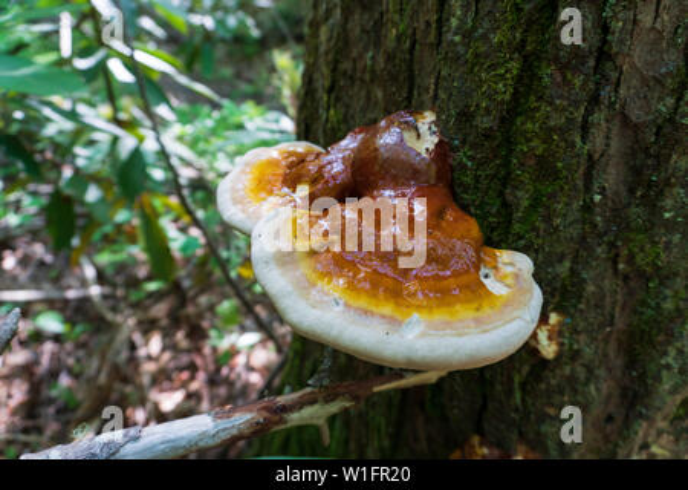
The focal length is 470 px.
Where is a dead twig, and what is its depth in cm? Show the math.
Pixel: (236, 423)
Opposite edges: (22, 457), (444, 374)
Size in the image = sqrt((444 - 22)^2 + (457 - 374)^2) = 430 px
Real size: about 23.9 cm
Depth = focal length * real size / size in the image = 470 * 23.9 / 430 = 26.1 cm
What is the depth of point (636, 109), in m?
0.26
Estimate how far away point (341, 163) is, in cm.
30.0
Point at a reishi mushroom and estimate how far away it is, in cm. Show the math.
Pixel: (373, 282)
Opposite edges: (242, 163), (523, 340)
Size in the image = sqrt((523 - 242)^2 + (340 - 163)^2) = 332 px
Real size: about 17.3 cm
Depth = focal length * real size / size in the image = 470 * 17.3 / 332 = 24.5 cm
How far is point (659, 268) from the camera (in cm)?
28.5
